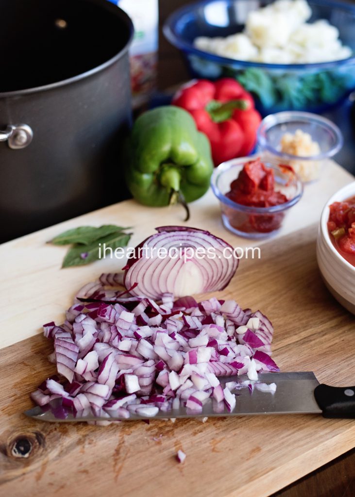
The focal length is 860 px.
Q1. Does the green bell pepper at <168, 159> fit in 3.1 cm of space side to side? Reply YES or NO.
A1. NO.

